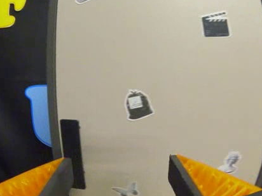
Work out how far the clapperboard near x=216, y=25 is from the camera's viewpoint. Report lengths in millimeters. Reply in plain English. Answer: The clapperboard near x=216, y=25 lies at roughly 277 millimeters from the camera.
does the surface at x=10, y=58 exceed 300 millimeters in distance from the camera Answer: Yes.
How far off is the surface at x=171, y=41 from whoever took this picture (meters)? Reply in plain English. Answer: The distance between the lens and the surface at x=171, y=41 is 0.288 meters.
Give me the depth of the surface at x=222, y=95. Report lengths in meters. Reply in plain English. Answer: The distance between the lens and the surface at x=222, y=95 is 0.287 meters.
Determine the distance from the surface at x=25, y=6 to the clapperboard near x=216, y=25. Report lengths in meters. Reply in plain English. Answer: A string stretched from the surface at x=25, y=6 to the clapperboard near x=216, y=25 would measure 0.798 meters.
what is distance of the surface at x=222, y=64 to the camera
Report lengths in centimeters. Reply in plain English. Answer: From where the picture was taken, the surface at x=222, y=64 is about 28.2 centimeters away.
